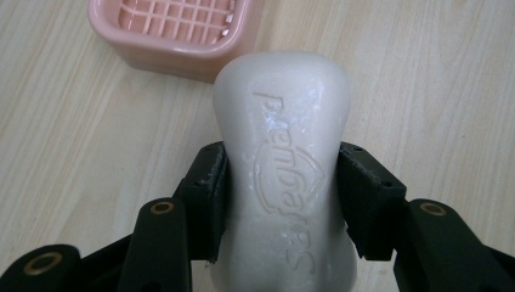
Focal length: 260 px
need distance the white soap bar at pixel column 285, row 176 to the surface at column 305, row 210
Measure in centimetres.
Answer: 1.1 cm
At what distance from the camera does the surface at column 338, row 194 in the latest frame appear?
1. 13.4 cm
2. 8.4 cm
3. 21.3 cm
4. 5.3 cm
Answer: 2
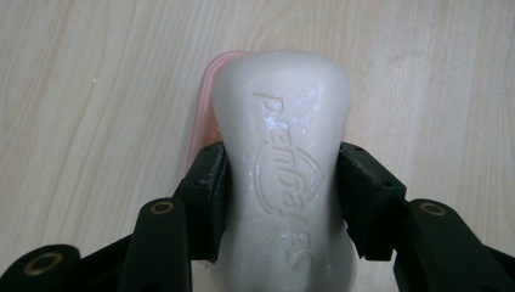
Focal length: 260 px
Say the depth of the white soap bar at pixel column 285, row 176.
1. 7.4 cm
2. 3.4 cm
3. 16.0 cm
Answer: 1
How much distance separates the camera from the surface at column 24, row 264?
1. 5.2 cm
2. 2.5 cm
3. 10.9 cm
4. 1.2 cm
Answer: 1
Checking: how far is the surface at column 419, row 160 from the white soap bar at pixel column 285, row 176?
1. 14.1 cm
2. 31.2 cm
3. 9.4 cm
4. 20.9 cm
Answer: 1
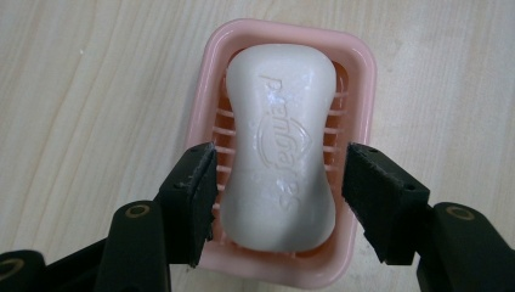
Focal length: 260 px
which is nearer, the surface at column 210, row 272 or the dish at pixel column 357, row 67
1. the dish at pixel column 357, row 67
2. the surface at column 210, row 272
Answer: 1
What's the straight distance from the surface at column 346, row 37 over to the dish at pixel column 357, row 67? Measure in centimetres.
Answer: 1.6 cm
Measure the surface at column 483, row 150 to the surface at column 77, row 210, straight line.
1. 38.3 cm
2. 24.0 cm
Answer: 2
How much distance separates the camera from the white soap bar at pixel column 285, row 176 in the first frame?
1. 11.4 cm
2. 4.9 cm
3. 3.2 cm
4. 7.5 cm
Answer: 4
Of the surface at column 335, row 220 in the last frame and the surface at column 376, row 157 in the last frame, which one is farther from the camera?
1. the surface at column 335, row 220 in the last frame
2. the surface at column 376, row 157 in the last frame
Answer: 1
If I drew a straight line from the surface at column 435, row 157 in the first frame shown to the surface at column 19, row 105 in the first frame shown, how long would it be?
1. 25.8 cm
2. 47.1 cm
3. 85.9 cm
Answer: 1
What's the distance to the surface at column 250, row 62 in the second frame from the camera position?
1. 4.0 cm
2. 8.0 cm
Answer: 2
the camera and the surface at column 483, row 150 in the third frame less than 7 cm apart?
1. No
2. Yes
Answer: 1
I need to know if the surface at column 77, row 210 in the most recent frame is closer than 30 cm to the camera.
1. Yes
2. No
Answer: 1
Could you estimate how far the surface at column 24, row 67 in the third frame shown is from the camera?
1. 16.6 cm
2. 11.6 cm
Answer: 1
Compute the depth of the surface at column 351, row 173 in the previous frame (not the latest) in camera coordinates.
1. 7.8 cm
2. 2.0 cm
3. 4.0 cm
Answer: 1
